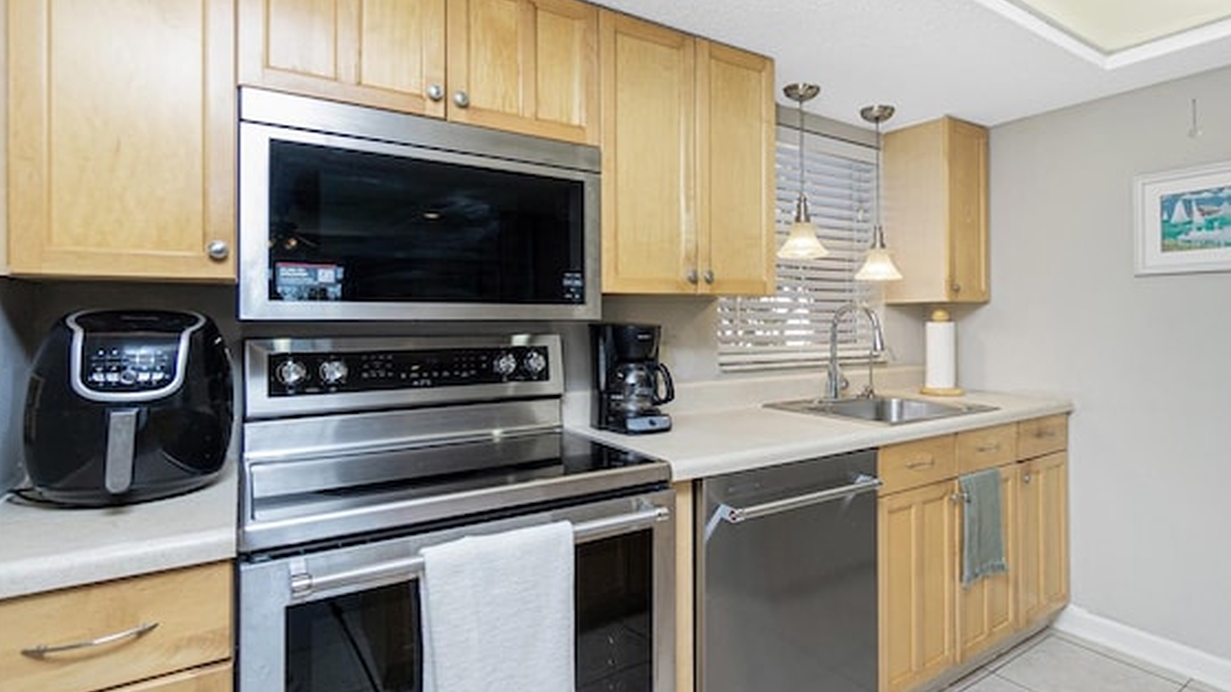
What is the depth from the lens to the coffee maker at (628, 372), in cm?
188.4
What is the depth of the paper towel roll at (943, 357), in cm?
288.3
